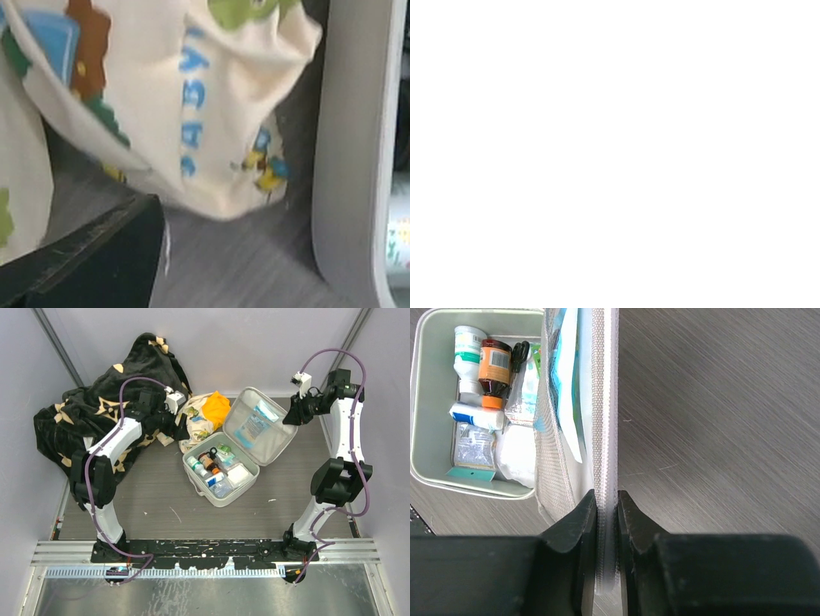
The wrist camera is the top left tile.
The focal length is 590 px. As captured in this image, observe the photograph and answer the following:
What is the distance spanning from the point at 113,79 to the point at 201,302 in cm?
12.7

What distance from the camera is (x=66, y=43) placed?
207 millimetres

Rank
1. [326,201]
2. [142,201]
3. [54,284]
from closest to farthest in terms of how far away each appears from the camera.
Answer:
[54,284] → [142,201] → [326,201]

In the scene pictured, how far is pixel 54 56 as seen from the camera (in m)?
0.210

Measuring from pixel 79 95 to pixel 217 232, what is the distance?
0.349 feet

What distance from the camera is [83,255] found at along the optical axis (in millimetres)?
106

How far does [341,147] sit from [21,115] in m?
0.129

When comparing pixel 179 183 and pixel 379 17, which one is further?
pixel 179 183

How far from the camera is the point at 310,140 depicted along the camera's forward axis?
293mm

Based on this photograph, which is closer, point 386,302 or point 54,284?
point 54,284

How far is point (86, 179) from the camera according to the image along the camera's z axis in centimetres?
28.2

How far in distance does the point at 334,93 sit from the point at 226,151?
57mm

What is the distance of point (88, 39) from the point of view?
8.11 inches

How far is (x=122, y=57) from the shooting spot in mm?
212

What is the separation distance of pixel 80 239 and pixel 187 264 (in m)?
0.176

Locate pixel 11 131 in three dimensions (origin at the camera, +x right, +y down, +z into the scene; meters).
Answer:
(-0.072, -0.009, 0.237)

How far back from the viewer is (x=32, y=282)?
9.5cm

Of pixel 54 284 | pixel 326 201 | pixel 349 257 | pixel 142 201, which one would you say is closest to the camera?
pixel 54 284

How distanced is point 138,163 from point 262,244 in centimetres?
8.8

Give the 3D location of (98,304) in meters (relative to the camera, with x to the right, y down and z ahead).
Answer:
(-0.019, 0.027, 0.111)

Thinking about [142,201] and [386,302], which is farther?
[386,302]

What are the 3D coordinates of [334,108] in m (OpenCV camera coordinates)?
(0.058, -0.020, 0.258)

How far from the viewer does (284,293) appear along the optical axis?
0.962 ft
